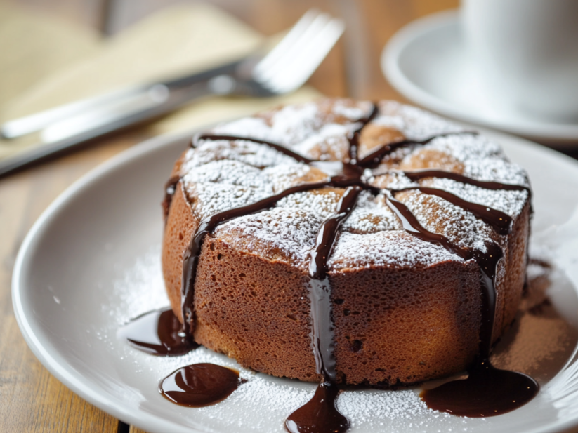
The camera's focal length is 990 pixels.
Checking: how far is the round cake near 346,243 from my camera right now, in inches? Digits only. 12.2
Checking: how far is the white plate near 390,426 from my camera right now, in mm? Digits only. 297
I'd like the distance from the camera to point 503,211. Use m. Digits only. 0.327
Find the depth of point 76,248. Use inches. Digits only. 14.2
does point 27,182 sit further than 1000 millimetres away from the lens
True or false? False
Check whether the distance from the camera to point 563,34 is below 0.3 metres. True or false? False
